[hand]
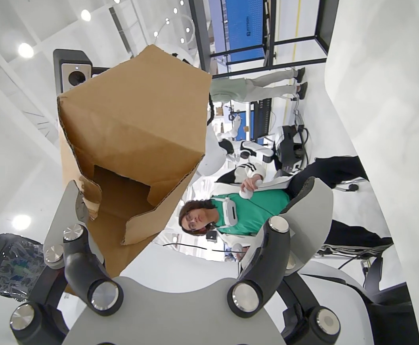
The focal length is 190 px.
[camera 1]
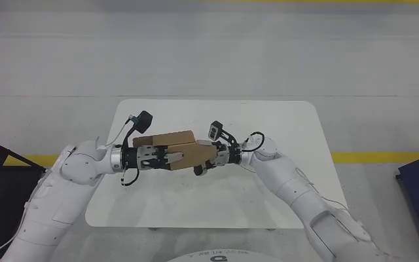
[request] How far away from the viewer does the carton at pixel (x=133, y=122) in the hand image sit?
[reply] 0.1 meters
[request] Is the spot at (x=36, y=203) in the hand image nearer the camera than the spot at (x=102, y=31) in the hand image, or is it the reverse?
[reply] the spot at (x=36, y=203) in the hand image
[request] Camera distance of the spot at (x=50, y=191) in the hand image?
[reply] 2.7 meters
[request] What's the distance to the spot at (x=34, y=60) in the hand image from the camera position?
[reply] 2.4 meters
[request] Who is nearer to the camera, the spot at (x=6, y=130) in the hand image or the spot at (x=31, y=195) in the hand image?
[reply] the spot at (x=6, y=130) in the hand image
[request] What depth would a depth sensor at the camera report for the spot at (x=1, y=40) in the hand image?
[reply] 2.0 meters
